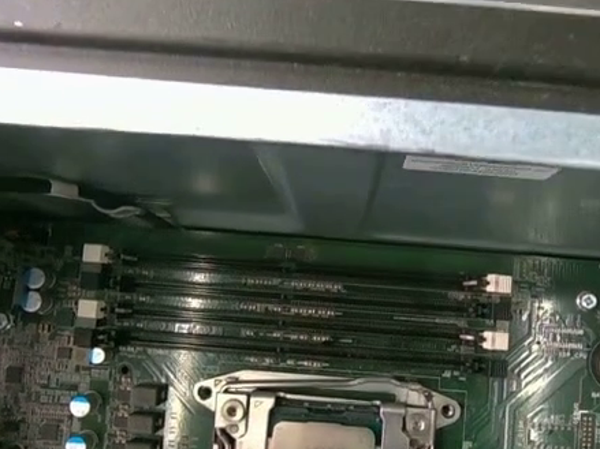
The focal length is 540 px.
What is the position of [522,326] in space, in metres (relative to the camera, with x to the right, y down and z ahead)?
(0.087, 0.040, 0.203)

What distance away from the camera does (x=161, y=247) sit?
217 mm

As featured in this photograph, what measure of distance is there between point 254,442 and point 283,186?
4.20 inches

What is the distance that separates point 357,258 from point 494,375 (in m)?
0.067

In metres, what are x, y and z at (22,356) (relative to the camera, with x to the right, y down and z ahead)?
(-0.108, 0.052, 0.215)

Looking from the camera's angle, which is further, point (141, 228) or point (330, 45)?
point (141, 228)

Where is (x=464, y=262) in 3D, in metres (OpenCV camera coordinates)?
(0.064, 0.015, 0.207)

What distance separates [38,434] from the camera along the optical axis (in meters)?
0.209

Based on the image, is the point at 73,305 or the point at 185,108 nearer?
the point at 185,108

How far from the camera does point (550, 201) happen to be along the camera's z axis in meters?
0.129

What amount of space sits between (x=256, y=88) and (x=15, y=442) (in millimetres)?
203

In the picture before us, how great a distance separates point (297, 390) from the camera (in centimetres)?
20.3

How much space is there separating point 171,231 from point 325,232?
0.203 ft

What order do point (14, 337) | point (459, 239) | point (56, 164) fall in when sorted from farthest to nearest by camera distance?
point (14, 337) > point (459, 239) > point (56, 164)

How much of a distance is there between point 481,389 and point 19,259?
0.188 metres

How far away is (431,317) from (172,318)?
10.0cm

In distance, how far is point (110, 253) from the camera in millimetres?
203

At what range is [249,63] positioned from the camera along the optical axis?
68 millimetres

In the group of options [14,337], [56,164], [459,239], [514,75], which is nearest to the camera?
[514,75]

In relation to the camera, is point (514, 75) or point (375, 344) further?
point (375, 344)

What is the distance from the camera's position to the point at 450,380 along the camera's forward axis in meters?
0.202

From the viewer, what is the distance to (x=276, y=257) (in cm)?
21.3

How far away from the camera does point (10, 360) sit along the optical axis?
21.5cm
